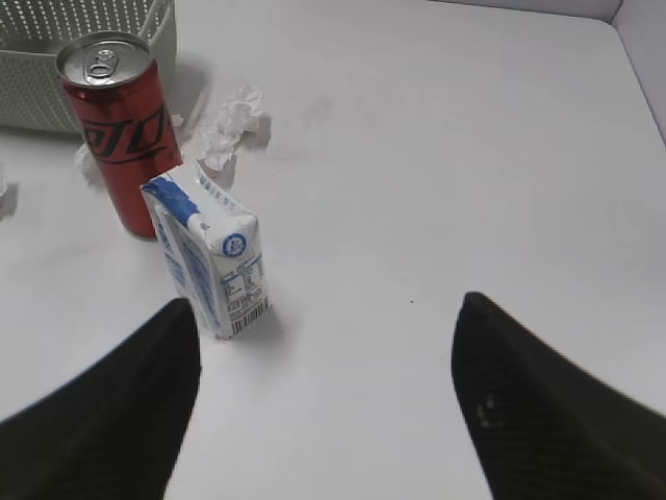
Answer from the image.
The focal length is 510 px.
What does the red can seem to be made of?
Thin metal

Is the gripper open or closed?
The gripper is open, with its two fingers spread apart.

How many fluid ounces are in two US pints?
There are 32 US fluid ounces in two US pints.

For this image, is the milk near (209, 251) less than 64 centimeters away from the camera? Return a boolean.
true

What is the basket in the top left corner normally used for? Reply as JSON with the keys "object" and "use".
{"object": "basket", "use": "holding or carrying items"}

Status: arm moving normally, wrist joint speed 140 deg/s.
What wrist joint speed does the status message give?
140 deg/s

